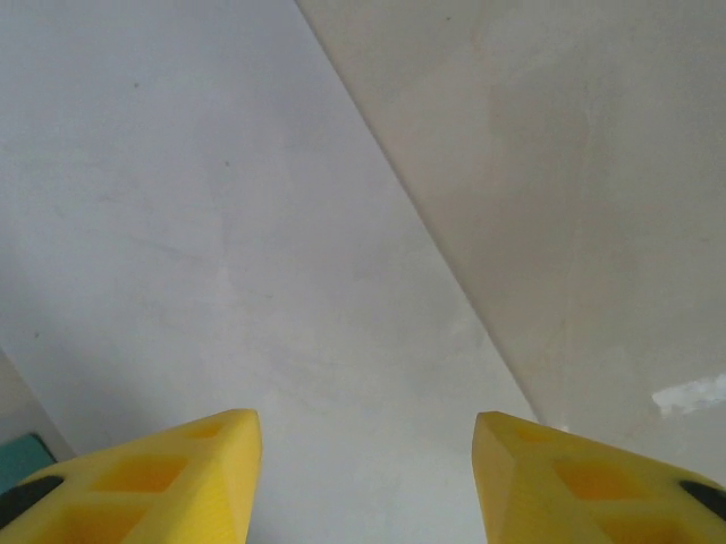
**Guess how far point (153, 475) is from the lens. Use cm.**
7.2cm

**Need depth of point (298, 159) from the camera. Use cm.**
12.8cm

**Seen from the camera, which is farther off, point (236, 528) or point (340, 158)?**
point (340, 158)

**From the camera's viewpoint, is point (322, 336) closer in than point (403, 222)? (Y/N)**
N

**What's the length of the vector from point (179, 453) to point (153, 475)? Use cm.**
0.6cm

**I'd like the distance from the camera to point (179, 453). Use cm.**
7.1cm

